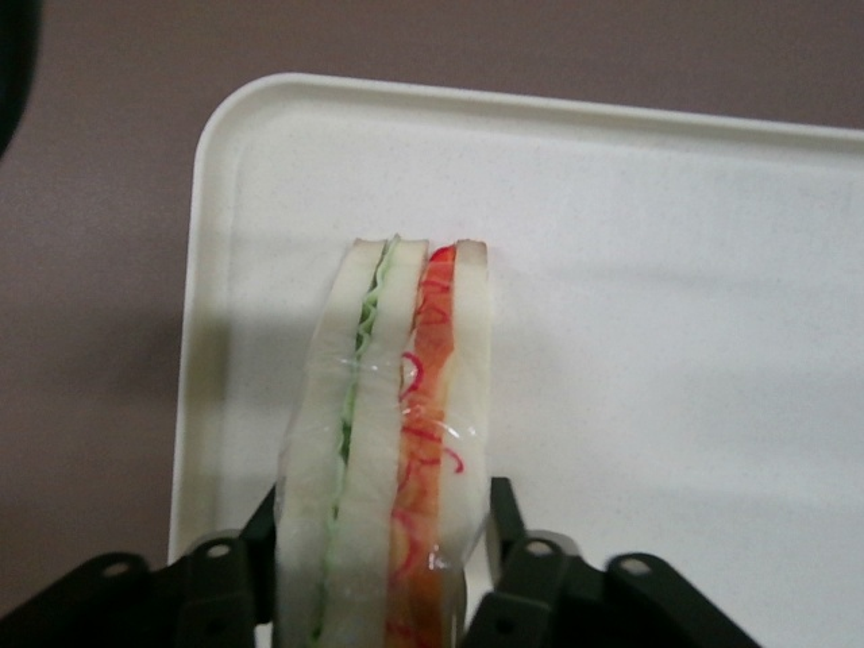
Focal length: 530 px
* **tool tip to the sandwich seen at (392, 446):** 47 mm.
